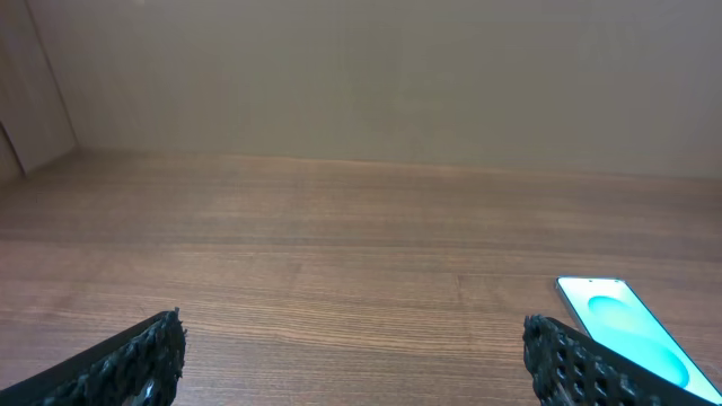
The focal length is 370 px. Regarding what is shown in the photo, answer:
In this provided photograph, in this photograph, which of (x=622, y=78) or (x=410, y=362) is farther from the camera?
(x=622, y=78)

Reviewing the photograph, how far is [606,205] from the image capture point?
52.0cm

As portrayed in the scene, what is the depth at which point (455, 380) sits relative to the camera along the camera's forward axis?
278mm

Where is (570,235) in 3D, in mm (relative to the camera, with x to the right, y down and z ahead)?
(260, 39, 454)

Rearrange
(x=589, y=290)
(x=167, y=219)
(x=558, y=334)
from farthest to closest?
(x=167, y=219), (x=589, y=290), (x=558, y=334)

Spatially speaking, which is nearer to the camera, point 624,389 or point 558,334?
point 624,389

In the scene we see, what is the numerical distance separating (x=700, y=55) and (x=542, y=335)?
2.173 feet

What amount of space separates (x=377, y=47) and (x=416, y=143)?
0.542ft

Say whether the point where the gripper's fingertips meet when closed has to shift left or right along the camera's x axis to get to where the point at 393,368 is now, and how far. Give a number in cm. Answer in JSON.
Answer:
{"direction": "right", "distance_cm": 2.5}

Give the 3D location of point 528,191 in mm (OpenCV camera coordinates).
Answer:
(254, -20, 556)

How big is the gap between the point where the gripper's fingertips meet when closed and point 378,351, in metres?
0.223

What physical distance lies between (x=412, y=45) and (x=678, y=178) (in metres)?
0.498

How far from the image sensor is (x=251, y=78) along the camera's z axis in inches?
22.94

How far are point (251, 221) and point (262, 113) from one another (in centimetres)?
22.8

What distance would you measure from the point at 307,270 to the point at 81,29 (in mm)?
540

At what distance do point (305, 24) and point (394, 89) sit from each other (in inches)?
6.45

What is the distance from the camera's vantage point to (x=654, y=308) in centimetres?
34.8

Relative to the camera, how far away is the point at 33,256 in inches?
15.58

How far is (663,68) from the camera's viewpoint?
53.2 cm

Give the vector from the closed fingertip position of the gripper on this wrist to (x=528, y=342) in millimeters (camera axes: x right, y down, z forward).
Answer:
(47, 4, 5)

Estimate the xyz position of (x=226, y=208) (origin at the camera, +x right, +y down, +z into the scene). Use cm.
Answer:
(-18.4, 0.5, 49.5)

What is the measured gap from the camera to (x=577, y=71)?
21.36 inches

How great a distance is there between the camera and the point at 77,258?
394mm

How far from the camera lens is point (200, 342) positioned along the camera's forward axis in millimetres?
303

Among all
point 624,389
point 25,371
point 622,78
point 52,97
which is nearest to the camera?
point 624,389

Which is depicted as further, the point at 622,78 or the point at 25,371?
the point at 622,78

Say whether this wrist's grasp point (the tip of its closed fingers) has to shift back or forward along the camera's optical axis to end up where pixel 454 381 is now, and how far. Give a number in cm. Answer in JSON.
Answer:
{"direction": "forward", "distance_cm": 18.2}
